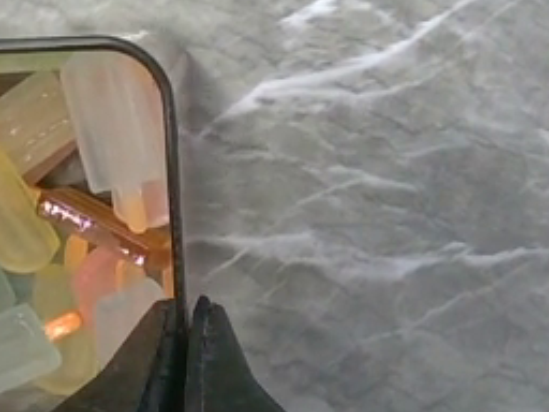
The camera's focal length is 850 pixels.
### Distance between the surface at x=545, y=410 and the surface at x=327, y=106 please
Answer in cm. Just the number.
8.5

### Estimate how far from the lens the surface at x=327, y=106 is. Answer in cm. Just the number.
17.8

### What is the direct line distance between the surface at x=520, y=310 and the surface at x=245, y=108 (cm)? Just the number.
7.4

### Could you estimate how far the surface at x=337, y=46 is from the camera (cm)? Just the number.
17.6

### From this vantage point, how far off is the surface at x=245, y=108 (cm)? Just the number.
17.7

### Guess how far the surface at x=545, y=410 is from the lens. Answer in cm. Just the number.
19.3

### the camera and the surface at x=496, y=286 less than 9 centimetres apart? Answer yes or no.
No.

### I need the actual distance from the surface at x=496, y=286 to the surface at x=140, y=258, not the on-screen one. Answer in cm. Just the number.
7.7

